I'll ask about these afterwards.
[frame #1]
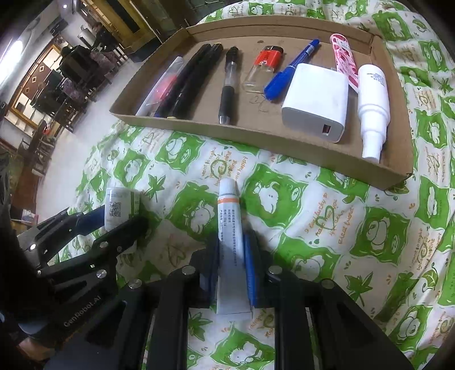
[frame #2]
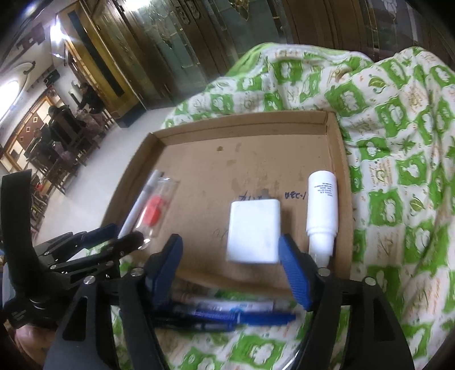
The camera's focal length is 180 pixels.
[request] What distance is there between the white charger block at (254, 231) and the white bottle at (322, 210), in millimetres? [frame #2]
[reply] 61 mm
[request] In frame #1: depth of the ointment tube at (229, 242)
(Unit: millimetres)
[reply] 106 mm
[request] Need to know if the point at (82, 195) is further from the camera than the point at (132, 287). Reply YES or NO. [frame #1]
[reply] YES
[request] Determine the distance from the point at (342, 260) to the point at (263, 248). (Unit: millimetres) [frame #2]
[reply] 66 mm
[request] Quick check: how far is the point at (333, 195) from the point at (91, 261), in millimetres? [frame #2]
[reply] 214 mm
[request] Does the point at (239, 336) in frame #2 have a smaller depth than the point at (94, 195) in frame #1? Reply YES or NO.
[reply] YES
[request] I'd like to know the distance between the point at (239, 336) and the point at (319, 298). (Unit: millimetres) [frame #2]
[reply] 109 mm
